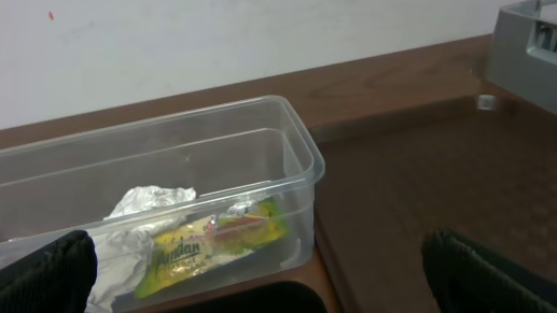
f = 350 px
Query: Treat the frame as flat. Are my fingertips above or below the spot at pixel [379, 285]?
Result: Above
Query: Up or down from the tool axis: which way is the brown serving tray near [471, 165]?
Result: Down
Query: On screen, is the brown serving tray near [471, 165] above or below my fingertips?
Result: Above
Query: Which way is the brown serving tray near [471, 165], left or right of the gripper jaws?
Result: Right
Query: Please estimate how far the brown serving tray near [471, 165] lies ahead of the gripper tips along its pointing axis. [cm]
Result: 23cm
